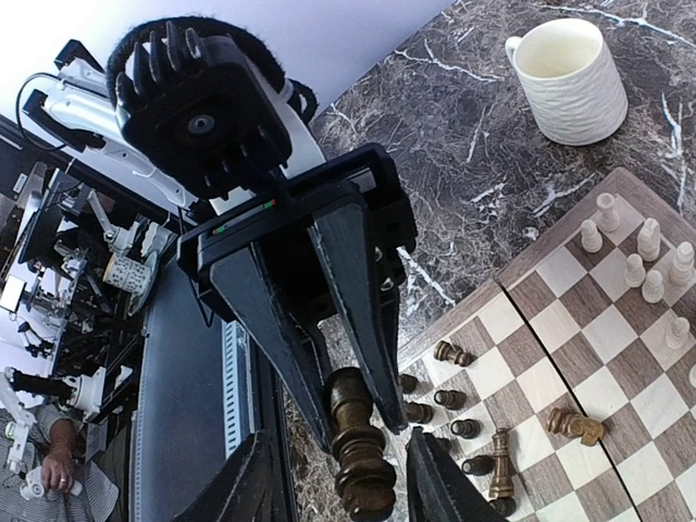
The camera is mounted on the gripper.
What is the up/down distance the TCP must travel in the tool frame to align with the mug located at x=561, y=60?
Up by 14.6cm
How far off is the chessboard located at x=559, y=334 from whoever took this picture?
About 22.6cm
Measured only along the gripper's pointing direction, how far away from the fingertips is the mug located at x=561, y=60?
About 29.3cm
left or right of the gripper, the mug located at x=561, y=60?
Right
so is the chessboard located at x=559, y=334 left of the tool tip or what
Write 1 for yes and 0 for no.
0
